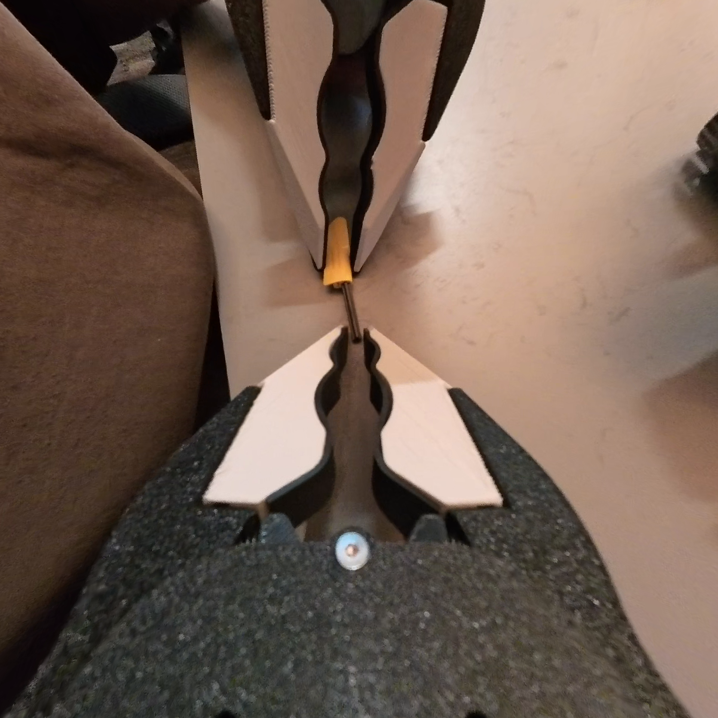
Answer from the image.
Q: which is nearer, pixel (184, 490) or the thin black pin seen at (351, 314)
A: Pixel (184, 490)
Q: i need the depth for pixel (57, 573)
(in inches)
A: About 4.0 in
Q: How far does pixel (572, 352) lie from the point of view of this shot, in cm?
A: About 14.2 cm
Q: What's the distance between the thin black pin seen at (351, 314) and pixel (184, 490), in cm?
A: About 10.8 cm
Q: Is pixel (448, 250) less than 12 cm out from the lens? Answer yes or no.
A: No
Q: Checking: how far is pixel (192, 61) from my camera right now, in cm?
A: About 21.7 cm
